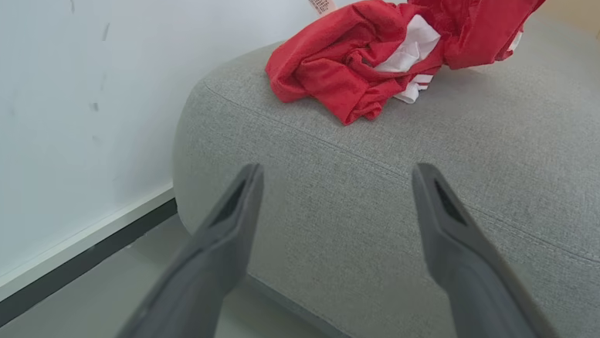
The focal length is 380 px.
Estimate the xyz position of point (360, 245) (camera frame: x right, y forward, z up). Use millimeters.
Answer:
(62, 373, -78)

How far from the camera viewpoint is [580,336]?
29.5cm

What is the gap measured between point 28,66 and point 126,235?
298 millimetres

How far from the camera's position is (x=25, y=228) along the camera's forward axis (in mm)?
491

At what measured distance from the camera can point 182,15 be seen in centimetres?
56.1

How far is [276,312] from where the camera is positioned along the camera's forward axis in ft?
1.875

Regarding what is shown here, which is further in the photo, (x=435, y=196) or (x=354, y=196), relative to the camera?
(x=354, y=196)

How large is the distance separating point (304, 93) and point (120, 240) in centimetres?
41.1

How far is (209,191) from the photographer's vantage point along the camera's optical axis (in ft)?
1.529

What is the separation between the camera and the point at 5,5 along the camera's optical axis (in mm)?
383

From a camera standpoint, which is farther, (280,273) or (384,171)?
(280,273)

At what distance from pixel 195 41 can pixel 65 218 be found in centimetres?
31.8

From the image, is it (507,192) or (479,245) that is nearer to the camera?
(479,245)

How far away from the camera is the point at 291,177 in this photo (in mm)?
397

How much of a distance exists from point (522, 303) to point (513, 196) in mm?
298

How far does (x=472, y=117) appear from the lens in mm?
398

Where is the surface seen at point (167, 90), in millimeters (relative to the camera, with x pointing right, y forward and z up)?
(-203, 593, 120)
